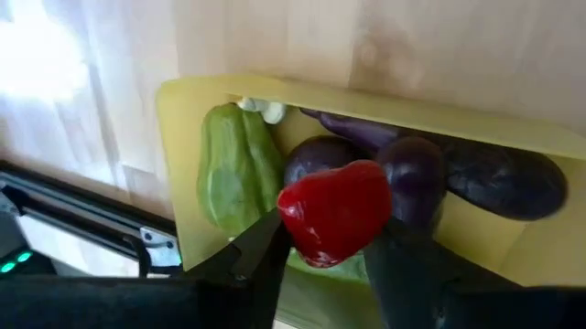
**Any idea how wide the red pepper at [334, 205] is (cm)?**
3.2 cm

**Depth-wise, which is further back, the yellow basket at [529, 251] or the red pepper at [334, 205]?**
The yellow basket

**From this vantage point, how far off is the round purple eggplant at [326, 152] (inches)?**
7.2 in

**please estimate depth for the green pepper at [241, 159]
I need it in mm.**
205 mm

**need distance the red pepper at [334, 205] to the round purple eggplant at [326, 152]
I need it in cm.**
10.3 cm

